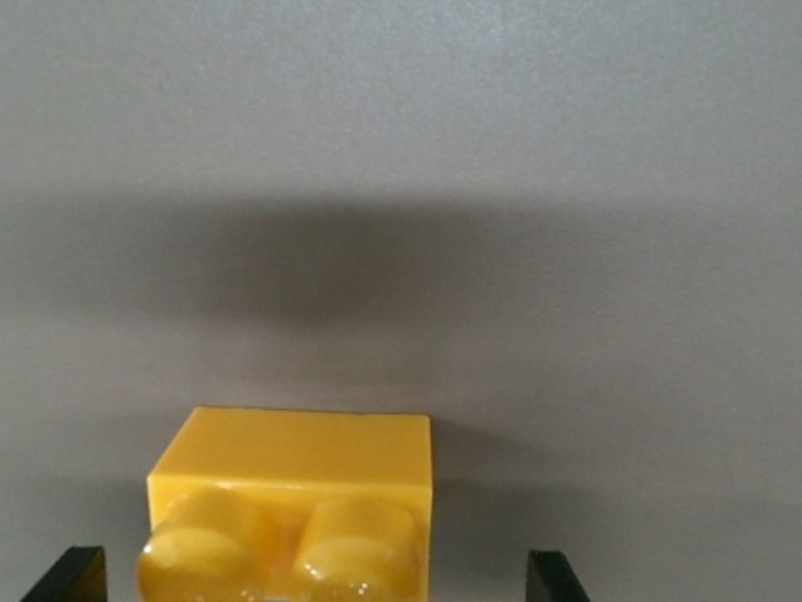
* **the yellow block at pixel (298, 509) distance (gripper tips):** 1.7 centimeters
